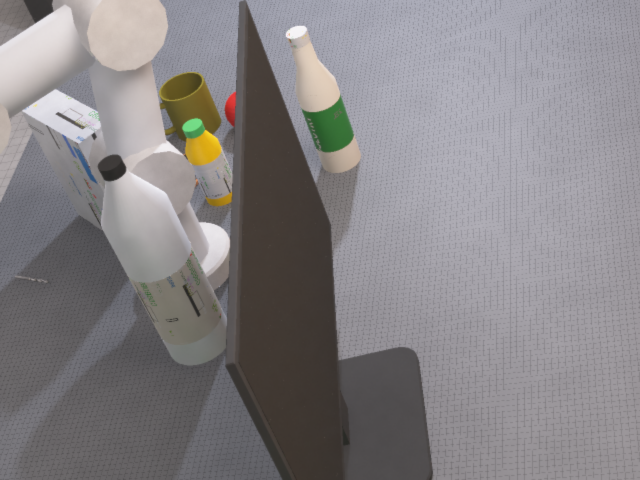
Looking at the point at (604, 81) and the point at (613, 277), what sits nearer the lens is the point at (613, 277).
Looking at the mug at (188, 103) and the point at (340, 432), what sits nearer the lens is the point at (340, 432).
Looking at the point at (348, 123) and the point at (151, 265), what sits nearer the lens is the point at (151, 265).
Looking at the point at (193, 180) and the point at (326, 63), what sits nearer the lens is the point at (193, 180).
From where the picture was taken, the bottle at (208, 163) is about 180 centimeters away.
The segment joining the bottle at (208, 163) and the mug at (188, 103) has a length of 19 centimeters.
